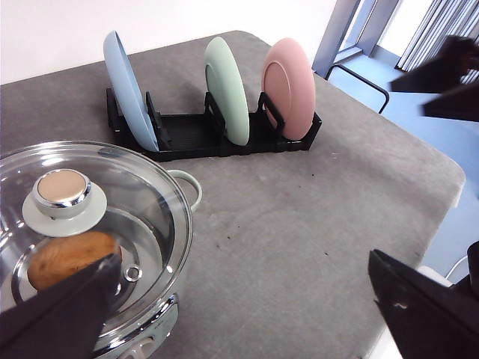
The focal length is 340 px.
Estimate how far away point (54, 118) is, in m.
0.640
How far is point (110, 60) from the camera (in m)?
0.493
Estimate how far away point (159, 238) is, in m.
0.452
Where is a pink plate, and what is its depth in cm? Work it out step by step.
Position in the image: (288, 81)
Endpoints: (276, 43), (303, 136)
Size in pixels = sqrt((303 - 276)^2 + (136 - 43)^2) = 97 px
True size: about 18.8 cm
Distance = focal length * true size / size in pixels = 340 * 18.8 / 97 = 65.9 cm
